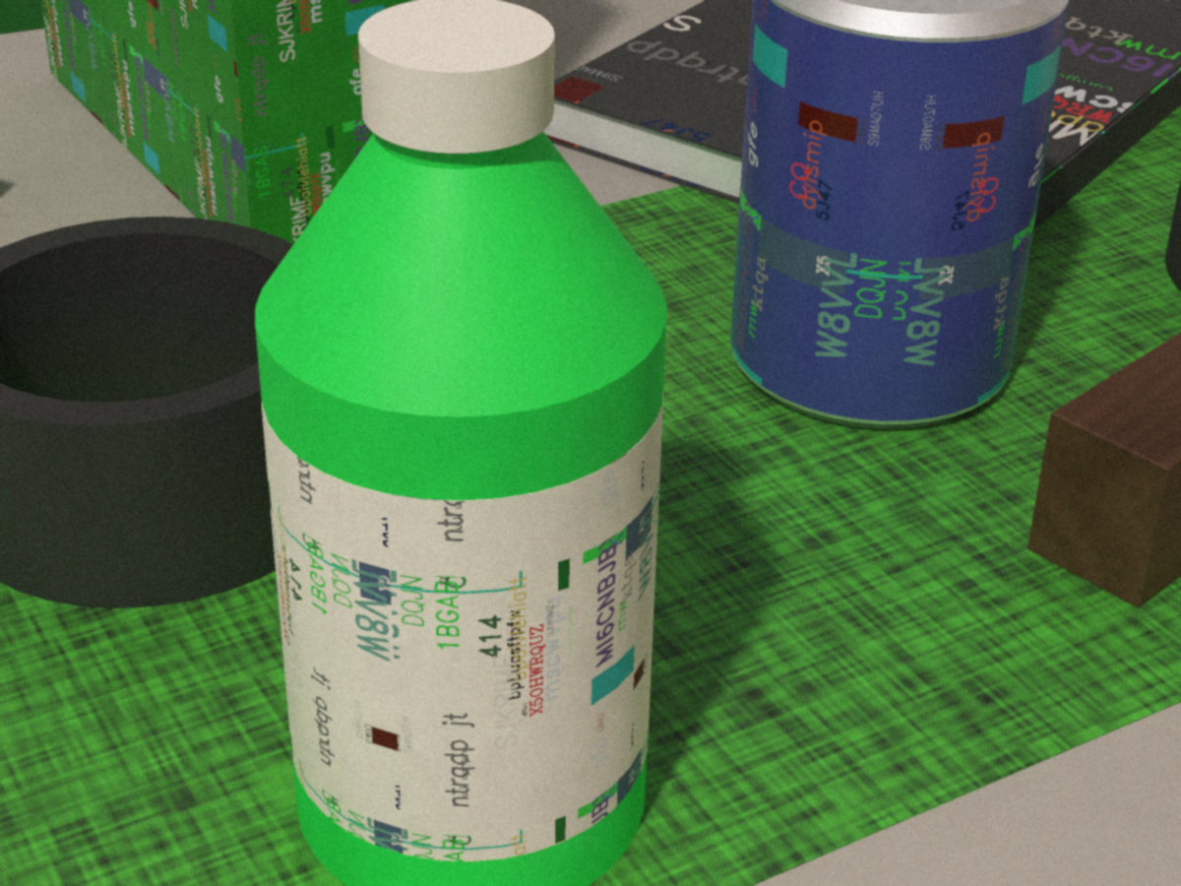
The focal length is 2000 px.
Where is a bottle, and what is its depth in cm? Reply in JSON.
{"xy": [464, 477], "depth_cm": 31.1}
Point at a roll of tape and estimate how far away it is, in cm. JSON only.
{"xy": [140, 463], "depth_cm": 41.9}
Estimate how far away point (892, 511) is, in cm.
47.5
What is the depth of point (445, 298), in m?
0.30
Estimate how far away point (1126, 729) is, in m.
0.41
